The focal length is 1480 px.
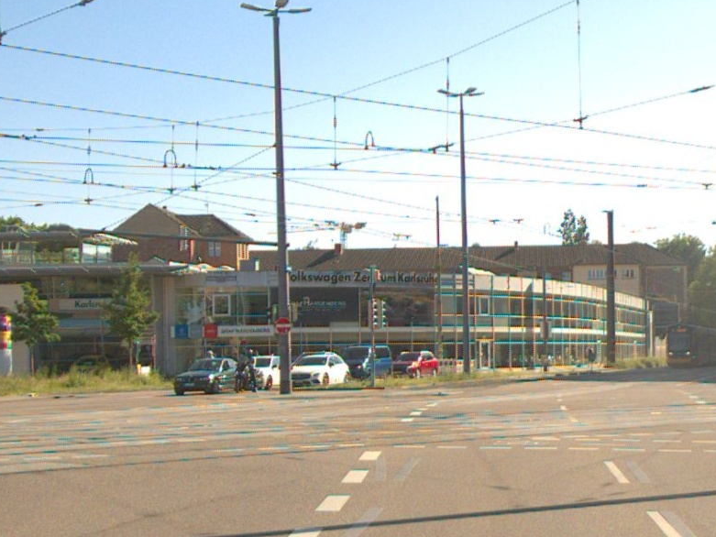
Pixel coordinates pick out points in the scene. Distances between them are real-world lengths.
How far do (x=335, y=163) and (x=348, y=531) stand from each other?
21.1 meters

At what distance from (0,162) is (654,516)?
20331mm

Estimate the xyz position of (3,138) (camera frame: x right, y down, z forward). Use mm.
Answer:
(-6420, -2226, 27940)

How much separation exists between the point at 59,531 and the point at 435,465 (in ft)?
24.6

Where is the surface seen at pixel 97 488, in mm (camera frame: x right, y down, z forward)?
(-2994, 2437, 17359)

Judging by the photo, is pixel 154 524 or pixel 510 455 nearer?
pixel 154 524

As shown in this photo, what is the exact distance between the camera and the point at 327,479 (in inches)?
723

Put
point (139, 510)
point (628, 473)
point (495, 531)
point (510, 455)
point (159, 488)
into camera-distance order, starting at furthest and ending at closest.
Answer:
point (510, 455)
point (628, 473)
point (159, 488)
point (139, 510)
point (495, 531)

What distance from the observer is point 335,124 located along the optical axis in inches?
1337

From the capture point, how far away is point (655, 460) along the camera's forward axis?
20.6 m

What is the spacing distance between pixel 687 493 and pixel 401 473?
13.2 ft

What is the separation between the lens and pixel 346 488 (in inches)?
675

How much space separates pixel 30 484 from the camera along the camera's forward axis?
58.6 feet

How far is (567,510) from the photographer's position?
48.3 ft

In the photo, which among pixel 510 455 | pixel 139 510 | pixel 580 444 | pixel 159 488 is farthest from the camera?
pixel 580 444

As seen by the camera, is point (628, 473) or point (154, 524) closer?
point (154, 524)

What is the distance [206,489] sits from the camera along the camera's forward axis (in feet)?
56.3

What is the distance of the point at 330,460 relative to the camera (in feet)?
67.8

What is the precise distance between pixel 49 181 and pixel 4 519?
2114 centimetres

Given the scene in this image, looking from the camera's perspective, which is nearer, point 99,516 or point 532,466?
point 99,516

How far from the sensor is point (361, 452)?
22206 mm

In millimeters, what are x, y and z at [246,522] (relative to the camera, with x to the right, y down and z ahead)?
(-1047, 2286, 13994)

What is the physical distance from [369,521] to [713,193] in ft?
108
